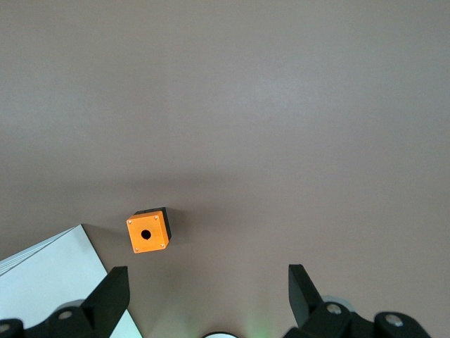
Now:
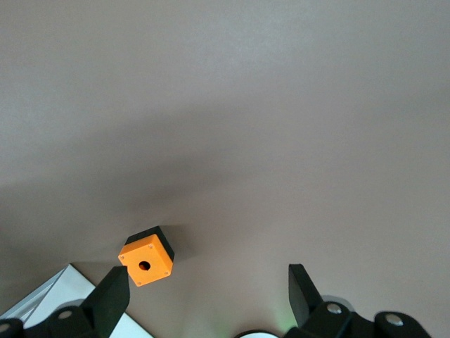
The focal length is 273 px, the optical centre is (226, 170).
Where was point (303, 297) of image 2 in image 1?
on the gripper
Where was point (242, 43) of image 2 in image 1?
[265, 75]
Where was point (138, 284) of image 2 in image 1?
[135, 251]
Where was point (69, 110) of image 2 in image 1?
[124, 96]
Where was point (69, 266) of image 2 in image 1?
[79, 226]
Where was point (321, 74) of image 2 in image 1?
[321, 111]
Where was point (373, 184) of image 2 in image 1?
[352, 211]
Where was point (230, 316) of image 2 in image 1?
[205, 311]
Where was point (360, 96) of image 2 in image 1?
[349, 134]
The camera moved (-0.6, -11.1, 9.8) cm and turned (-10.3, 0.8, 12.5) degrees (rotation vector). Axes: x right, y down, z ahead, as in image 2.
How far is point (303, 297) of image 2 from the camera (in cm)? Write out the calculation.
Match in image 1: it moves with the camera, so can't triangulate
Estimated depth ≈ 11.9 cm
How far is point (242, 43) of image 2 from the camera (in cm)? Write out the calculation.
Match in image 1: (265, 75)
Lens distortion: small
Corrected for the turn = (265, 75) rotated by (10.3, -0.8, -12.5) degrees = (235, 10)
Parallax in y = 10 − 43 = -33 px
Pixels from centre = 10 − 170 = -160 px
Depth = (focal length × move down − pixels from centre × move ahead) ÷ parallax = (273 × (-11.1) − (-160) × 9.8) ÷ (-33) = (-3030.3 − (-1568)) ÷ (-33) = -1462.3 ÷ (-33) = 44.3 cm
